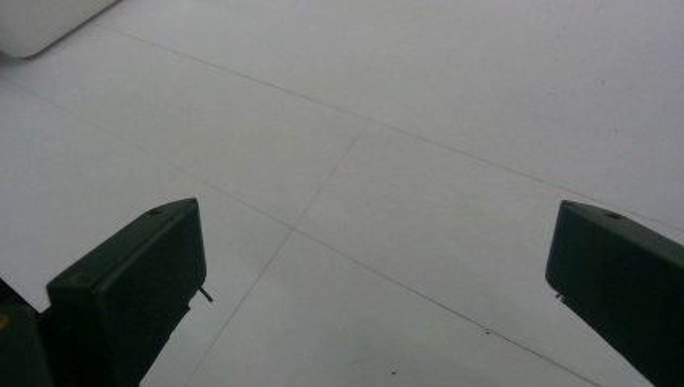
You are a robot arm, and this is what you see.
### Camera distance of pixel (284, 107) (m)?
0.256 m

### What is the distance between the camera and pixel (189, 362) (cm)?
17.4 cm

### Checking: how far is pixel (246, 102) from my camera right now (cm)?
26.4 cm

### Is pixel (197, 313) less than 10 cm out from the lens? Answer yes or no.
no

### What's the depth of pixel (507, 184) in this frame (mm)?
204 mm

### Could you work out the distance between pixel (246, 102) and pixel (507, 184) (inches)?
7.5 in

